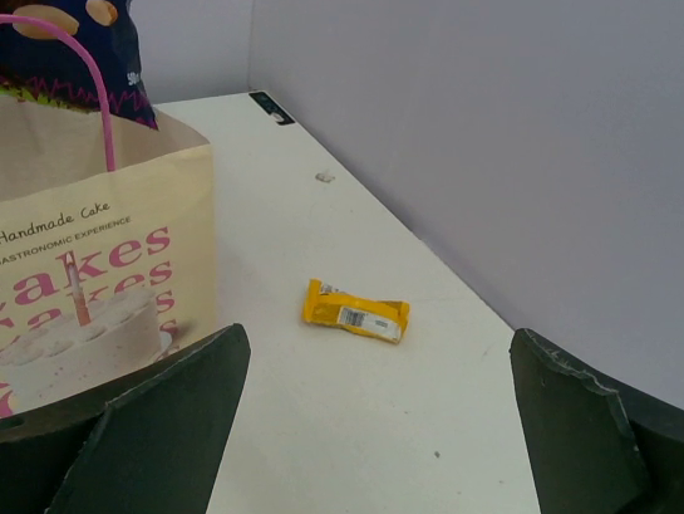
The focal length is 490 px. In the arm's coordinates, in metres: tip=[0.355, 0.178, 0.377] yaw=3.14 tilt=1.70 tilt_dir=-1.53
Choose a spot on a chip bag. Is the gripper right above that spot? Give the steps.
Chip bag: pixel (40, 71)
Where the gripper would land: below the image
Gap right in the image ≈ -0.193 m
Gap up in the image ≈ 0.184 m
Image right, in the arm's axes = (cos(yaw), sin(yaw)) = (cos(3.14), sin(3.14)) = (-1.000, 0.002)
Image up, in the arm's axes = (-sin(yaw), cos(yaw)) = (-0.002, -1.000)
Move = gap right · image right + gap up · image up = -0.193 · (-1.000, 0.002) + 0.184 · (-0.002, -1.000) = (0.193, -0.184) m
Target = tip + move = (0.355, 0.178) + (0.193, -0.184) = (0.548, -0.006) m
Distance to move = √(0.193² + (-0.184)²) = 0.267 m
Lined up (within 0.02 m)? 0.267 ≥ 0.02, so no
